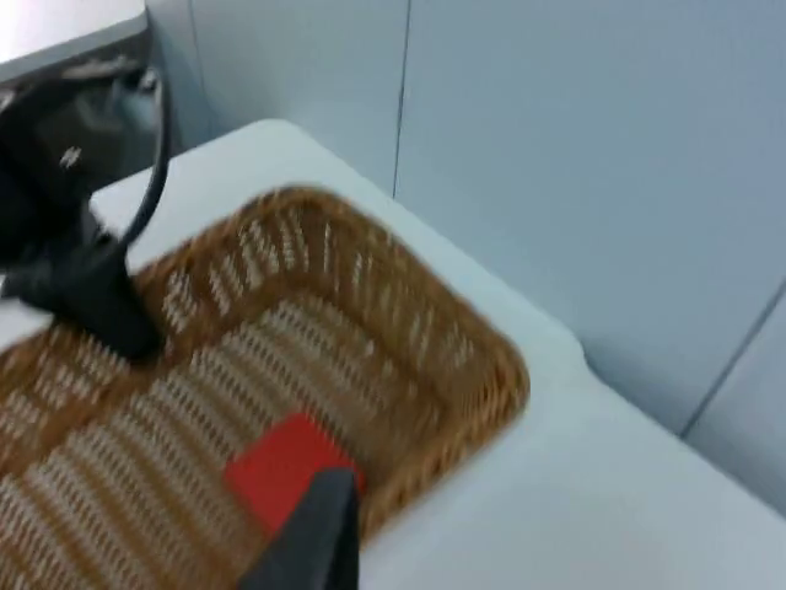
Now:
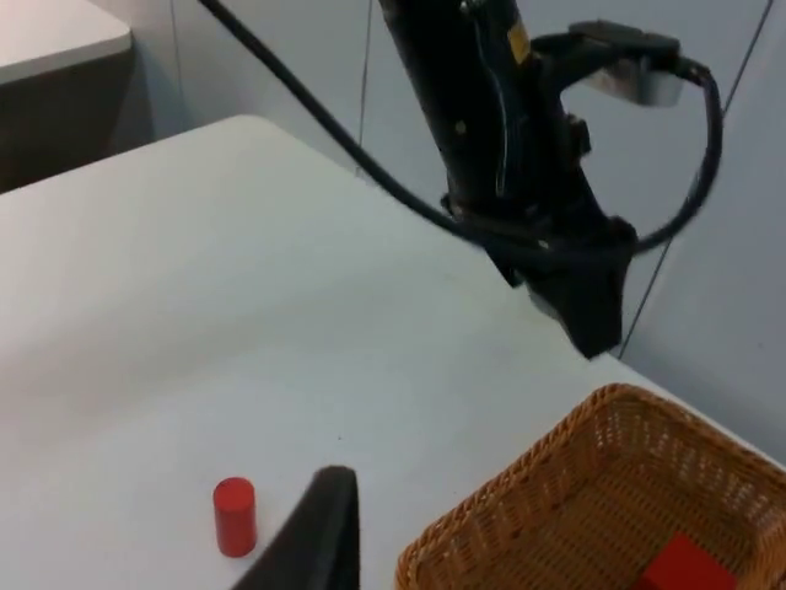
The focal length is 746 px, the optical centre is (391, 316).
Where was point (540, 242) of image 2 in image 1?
moved
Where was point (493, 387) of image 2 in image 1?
[538, 480]
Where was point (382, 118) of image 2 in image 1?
[420, 141]
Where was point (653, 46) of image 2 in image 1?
moved
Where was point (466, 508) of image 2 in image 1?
out of view
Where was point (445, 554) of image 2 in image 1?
out of view
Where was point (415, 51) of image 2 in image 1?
moved
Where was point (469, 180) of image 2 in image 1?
moved
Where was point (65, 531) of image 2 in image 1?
out of view
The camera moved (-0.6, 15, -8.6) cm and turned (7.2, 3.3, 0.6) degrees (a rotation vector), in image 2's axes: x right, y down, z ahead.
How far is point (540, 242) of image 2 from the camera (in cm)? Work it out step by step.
Match in image 1: it moved, so can't triangulate
Depth ≈ 35.9 cm
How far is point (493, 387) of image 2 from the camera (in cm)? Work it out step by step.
Match in image 1: (538, 480)
Lens distortion: small
With the camera's turn undone = (538, 480) rotated by (-7.2, -3.3, -0.6) degrees = (501, 578)
Shift in y = 578 - 387 = 191 px
Pixels from centre = 578 - 316 = 262 px
Depth = (focal length × move down - pixels from centre × move ahead) / shift = (746 × 15 - 262 × (-8.6)) / 191 = (11190 - (-2253.2)) / 191 = 13443.2 / 191 = 70.4 cm
